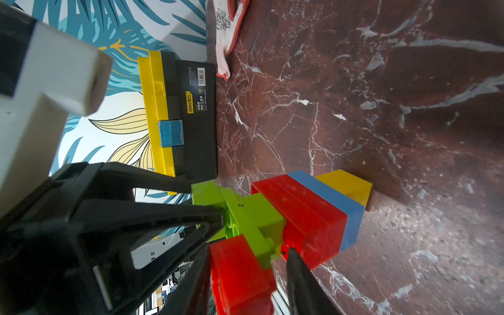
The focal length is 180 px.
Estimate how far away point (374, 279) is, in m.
0.170
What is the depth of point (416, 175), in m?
0.131
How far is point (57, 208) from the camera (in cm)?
8.2
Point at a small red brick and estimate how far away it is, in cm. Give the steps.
Location: (240, 272)
Endpoints: (211, 276), (273, 274)
Apparent span = sqrt((273 - 211)**2 + (276 - 274)**2) = 62 px
Real span ~ 2.9 cm
Distance from the camera = focal length * real span / apparent span = 180 * 2.9 / 62 = 8.4 cm
